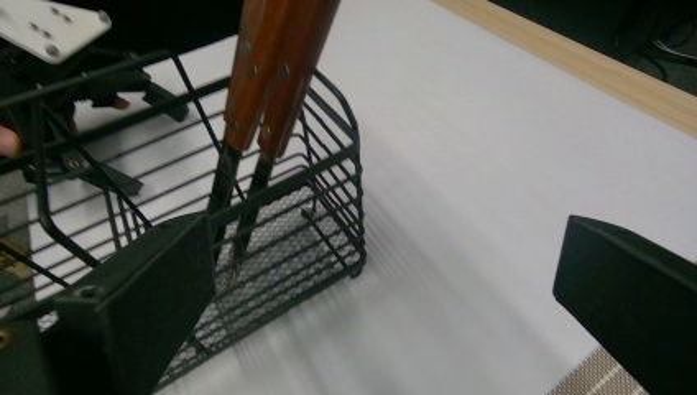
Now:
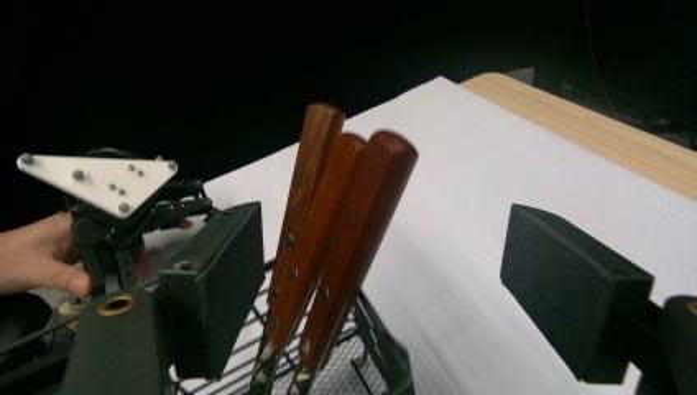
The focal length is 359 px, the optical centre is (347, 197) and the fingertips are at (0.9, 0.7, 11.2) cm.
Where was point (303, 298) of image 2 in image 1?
[261, 94]
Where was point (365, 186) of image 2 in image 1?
out of view
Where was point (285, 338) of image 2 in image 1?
[243, 141]
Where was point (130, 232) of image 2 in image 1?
[60, 94]
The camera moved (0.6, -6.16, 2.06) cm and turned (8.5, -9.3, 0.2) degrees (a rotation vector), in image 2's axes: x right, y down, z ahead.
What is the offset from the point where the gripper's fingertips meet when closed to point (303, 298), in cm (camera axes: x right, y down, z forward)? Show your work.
Same point in image 1: (261, 94)
Lens distortion: small
With the camera's turn undone = (261, 94) rotated by (-8.5, 9.3, -0.2) degrees = (322, 152)
Shift in y = 152 - 298 = -146 px
Pixels from centre = 152 - 197 = -45 px
Depth = (focal length * move down - pixels from centre * move ahead) / shift = (359 * (-6.16) - (-45) * 2.06) / (-146) = (-2211.44 - (-92.7)) / (-146) = -2118.74 / (-146) = 14.5 cm
Right of the camera = (x - centre x) * depth / focal length = (303 - 347) * 14.5 / 359 = -1.8 cm
Down from the camera = (y - centre y) * depth / focal length = (298 - 197) * 14.5 / 359 = 4.1 cm
Offset = (right, down, depth) - fingertips = (-1.8, 4.1, 14.5) - (0.9, 0.7, 11.2) = (-2.7, 3.4, 3.3) cm
Would closing now pinch that exact spot? no
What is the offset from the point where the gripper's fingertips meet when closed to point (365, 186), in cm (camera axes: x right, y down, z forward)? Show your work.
Same point in image 1: out of view, so can't triangulate
Estimated depth: about 11.4 cm
Right of the camera = (x - centre x) * depth / focal length = (365 - 347) * 11.4 / 359 = 0.6 cm
Down from the camera = (y - centre y) * depth / focal length = (186 - 197) * 11.4 / 359 = -0.3 cm
Offset = (right, down, depth) - fingertips = (0.6, -0.3, 11.4) - (0.9, 0.7, 11.2) = (-0.3, -1.0, 0.2) cm
Would closing now pinch that exact spot? yes
